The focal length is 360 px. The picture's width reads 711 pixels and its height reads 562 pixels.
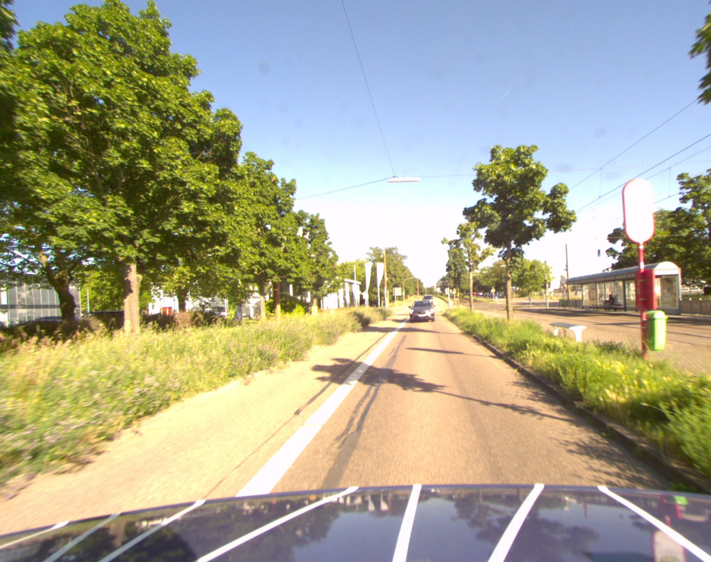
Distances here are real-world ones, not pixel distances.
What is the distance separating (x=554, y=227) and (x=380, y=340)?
26.7 feet

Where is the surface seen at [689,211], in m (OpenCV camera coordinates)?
(31.87, -6.81, 29.87)

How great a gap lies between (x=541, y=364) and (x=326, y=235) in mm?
34584

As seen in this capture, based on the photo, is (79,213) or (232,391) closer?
(232,391)

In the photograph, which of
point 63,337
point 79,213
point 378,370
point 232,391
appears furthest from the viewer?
point 63,337

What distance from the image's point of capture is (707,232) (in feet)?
98.7

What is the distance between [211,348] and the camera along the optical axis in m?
9.01

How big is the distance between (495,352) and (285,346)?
5825 mm

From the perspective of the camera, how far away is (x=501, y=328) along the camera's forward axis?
12.9 meters

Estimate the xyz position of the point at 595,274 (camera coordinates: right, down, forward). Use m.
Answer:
(18.65, -0.59, 25.22)

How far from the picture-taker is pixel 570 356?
7.26m

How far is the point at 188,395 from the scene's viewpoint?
6087mm

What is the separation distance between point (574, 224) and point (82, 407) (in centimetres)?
1320

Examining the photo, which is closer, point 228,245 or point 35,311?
point 228,245

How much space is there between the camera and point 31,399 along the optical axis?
4.77m

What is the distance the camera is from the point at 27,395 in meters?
5.02

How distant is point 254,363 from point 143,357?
2128 millimetres

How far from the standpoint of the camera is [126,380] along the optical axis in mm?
5462

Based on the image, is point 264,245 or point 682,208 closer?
point 264,245

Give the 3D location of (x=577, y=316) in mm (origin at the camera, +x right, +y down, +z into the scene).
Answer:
(15664, 2421, 22959)

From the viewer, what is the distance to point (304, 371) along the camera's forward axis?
9.06 metres

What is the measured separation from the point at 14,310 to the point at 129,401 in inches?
2529

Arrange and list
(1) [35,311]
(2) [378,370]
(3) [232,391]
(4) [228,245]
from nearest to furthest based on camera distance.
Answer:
(3) [232,391] < (2) [378,370] < (4) [228,245] < (1) [35,311]
